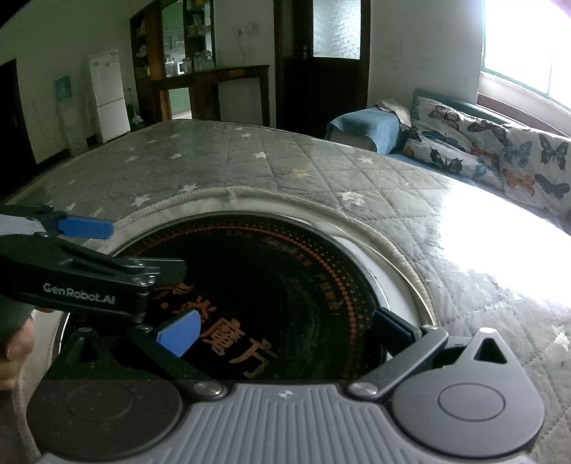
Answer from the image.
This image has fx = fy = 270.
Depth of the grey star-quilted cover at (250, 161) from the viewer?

338 mm

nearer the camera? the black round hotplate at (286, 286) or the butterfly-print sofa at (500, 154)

the black round hotplate

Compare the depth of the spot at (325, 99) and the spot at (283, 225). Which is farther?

the spot at (325, 99)

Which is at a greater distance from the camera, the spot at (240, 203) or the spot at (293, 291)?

the spot at (240, 203)

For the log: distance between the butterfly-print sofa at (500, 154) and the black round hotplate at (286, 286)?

1499 mm

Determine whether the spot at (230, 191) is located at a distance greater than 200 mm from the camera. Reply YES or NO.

YES

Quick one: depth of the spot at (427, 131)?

1210 mm

